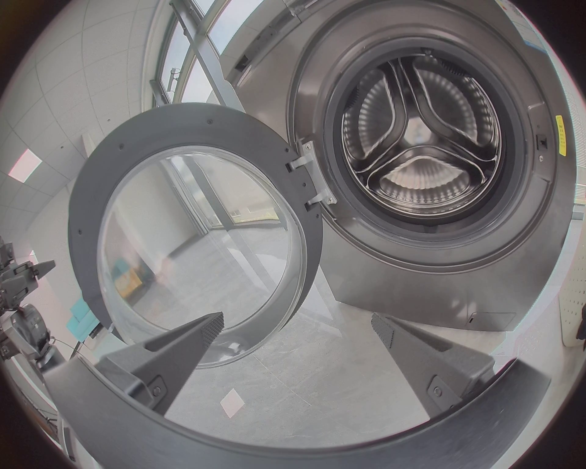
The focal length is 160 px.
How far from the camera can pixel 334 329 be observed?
1.570ft

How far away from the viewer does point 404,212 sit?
0.292 meters

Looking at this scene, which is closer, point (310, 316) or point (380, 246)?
point (380, 246)

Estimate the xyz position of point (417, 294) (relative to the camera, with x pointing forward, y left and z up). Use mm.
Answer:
(297, -290, -141)

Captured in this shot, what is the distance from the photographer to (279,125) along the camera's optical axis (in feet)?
0.887

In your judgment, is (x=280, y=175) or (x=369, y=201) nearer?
(x=280, y=175)

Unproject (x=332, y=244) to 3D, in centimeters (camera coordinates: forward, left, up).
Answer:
(37.9, -9.6, -2.5)

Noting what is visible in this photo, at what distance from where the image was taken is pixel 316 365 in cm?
39.3

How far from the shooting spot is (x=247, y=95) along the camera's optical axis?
0.848 ft

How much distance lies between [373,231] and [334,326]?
37.5 centimetres

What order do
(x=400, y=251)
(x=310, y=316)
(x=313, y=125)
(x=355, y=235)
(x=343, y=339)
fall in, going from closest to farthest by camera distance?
(x=313, y=125)
(x=400, y=251)
(x=355, y=235)
(x=343, y=339)
(x=310, y=316)

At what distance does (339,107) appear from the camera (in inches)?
7.89

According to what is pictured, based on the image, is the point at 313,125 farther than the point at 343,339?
No

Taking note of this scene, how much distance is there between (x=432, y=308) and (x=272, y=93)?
0.582m

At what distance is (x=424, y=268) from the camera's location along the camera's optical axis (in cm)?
25.5

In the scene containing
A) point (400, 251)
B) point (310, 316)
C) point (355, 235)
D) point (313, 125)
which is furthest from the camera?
point (310, 316)

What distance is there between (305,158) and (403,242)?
0.243 meters

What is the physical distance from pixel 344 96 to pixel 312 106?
5.5 centimetres

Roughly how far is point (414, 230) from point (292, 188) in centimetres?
23.9

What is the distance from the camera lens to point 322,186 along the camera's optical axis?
0.982 ft

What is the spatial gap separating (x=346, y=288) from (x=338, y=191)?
1.010 feet

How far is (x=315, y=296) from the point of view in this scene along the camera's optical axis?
648mm

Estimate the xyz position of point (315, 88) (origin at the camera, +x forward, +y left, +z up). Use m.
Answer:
(0.193, -0.035, 0.229)
